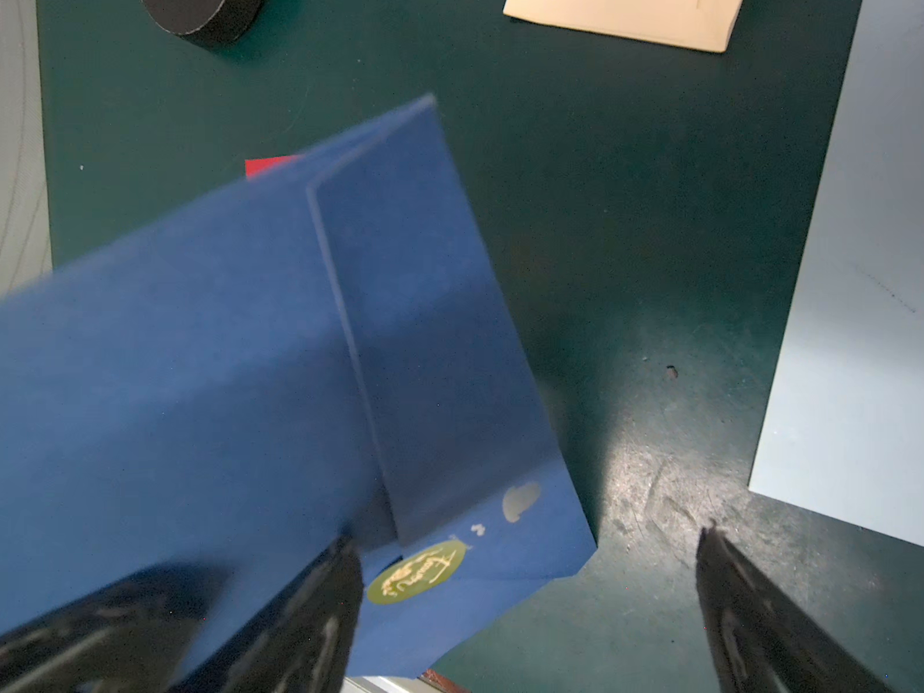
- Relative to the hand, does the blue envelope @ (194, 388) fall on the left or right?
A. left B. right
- A.
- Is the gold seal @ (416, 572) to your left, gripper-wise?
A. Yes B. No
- A.
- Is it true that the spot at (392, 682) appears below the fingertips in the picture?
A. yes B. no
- A.
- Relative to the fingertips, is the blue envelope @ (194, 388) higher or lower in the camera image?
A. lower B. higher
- B.
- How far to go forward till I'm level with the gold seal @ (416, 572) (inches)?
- 0.7 in
